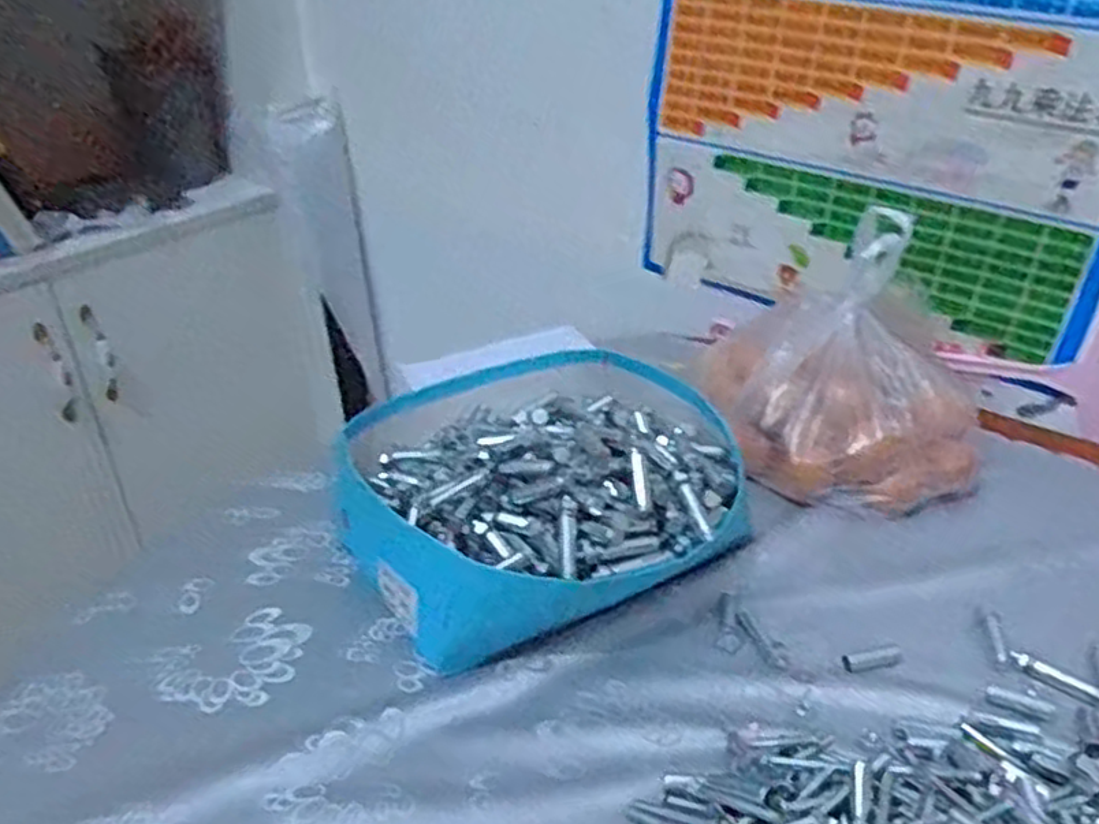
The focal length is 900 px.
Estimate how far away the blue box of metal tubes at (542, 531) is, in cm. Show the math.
Opposite edges: (355, 566), (715, 411)
Real size ≈ 30.4 cm
Size in the image = sqrt((715 - 355)^2 + (566 - 411)^2) = 392 px
Distance = focal length * real size / size in the image = 900 * 30.4 / 392 = 69.8 cm
